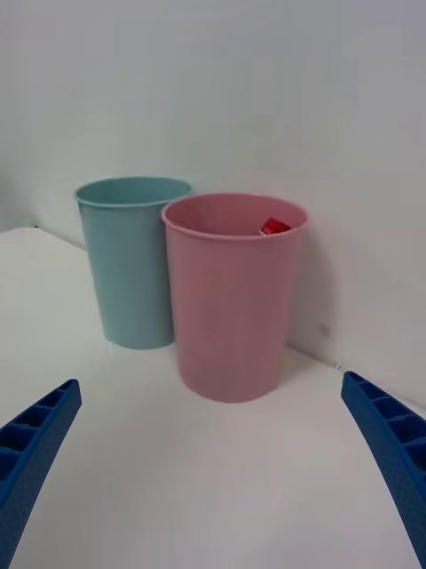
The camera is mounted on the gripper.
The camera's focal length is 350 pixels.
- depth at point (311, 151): 40.8cm
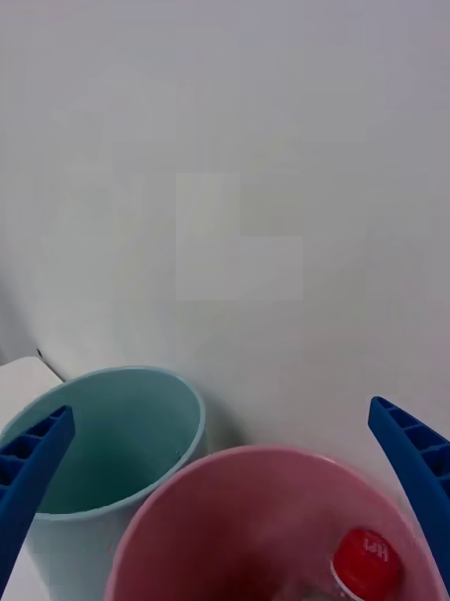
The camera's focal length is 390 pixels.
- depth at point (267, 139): 22.7cm
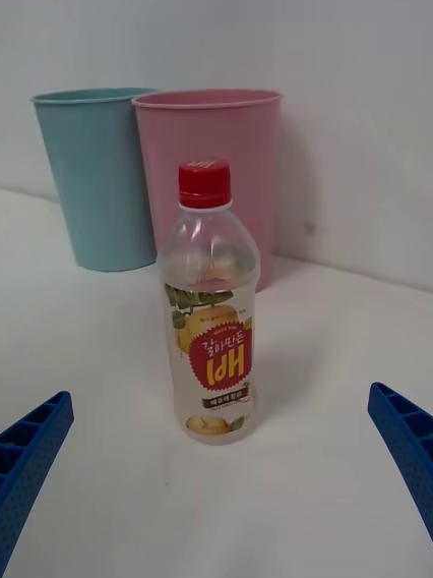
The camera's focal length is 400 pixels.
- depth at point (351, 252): 52.8cm
